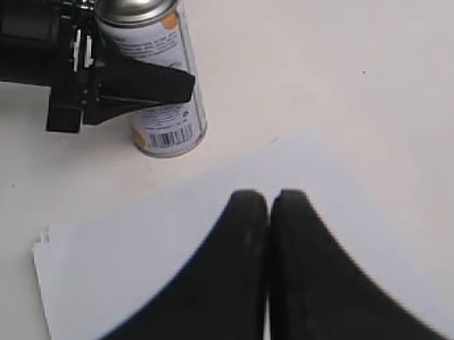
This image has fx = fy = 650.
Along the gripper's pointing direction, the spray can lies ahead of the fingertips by 12.4in.
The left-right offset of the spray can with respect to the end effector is 2.9in to the left.
